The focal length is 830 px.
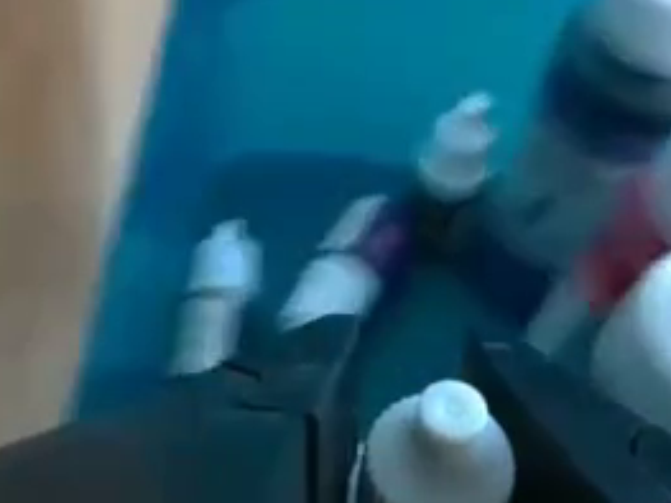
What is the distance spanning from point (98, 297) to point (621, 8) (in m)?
0.14

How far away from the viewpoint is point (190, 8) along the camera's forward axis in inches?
11.17

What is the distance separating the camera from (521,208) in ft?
0.66

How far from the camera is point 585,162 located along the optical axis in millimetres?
178

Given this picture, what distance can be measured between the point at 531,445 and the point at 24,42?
9.31 inches

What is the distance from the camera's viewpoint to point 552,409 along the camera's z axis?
0.08 meters

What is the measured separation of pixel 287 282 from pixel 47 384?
0.06m

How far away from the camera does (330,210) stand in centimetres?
23.5

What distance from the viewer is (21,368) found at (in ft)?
0.64

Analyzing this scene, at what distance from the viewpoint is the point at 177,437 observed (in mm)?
72

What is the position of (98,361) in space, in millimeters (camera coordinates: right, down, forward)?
(-55, 25, 195)

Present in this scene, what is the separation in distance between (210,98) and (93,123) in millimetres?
36

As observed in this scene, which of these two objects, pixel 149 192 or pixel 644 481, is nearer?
pixel 644 481

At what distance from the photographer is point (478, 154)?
8.18 inches

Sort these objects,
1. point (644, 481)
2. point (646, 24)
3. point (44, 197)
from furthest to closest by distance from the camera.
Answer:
point (44, 197), point (646, 24), point (644, 481)

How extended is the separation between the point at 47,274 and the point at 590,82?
138 mm

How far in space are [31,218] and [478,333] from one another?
0.399 feet

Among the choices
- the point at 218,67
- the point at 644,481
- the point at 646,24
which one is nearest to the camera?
the point at 644,481

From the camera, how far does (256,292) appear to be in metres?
0.21

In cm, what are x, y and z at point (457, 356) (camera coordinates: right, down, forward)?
(3.1, 2.6, 21.1)

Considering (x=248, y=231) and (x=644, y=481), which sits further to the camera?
(x=248, y=231)

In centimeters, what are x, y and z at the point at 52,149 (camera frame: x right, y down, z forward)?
(-8.1, -2.9, 23.6)
